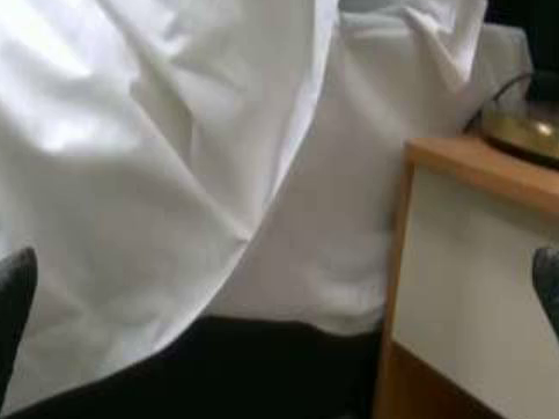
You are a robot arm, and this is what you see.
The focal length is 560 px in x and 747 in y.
Prompt: Report the depth difference of pixel (x=266, y=178) with respect to pixel (x=81, y=250).
(A) 6 centimetres (B) 11 centimetres (C) 3 centimetres
Response: A

Prompt: Need the farther of pixel (x=254, y=26) and pixel (x=13, y=34) from the camera.
(A) pixel (x=254, y=26) (B) pixel (x=13, y=34)
Response: A

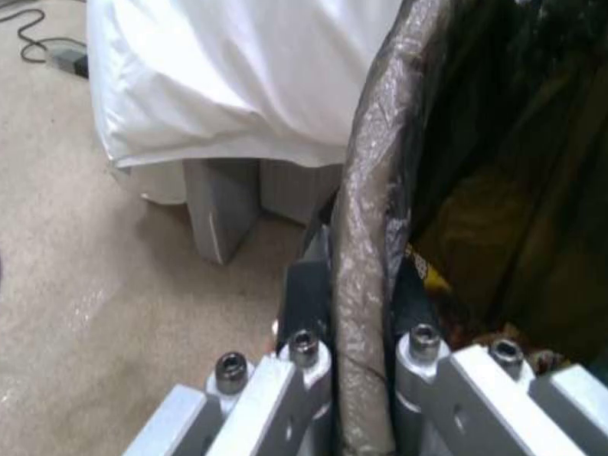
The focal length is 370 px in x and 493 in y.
Prompt: Need the farther of pixel (x=413, y=369) and pixel (x=456, y=201) from the camera.
(A) pixel (x=456, y=201) (B) pixel (x=413, y=369)
Response: A

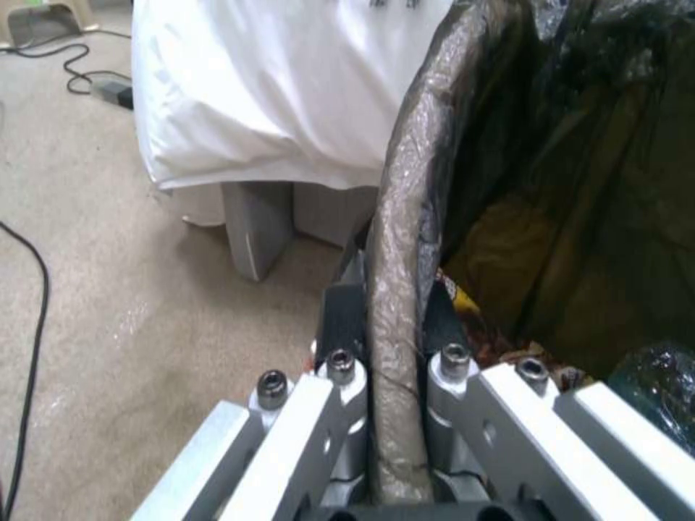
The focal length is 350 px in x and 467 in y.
Prompt: Need the farther of pixel (x=49, y=347) and pixel (x=428, y=211) from the camera.
(A) pixel (x=49, y=347) (B) pixel (x=428, y=211)
Response: A

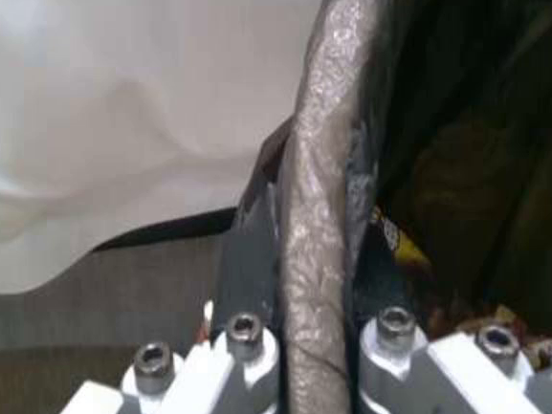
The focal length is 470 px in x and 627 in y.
Prompt: Need the farther of pixel (x=517, y=173) and pixel (x=253, y=292) from the camera.
(A) pixel (x=253, y=292) (B) pixel (x=517, y=173)
Response: B

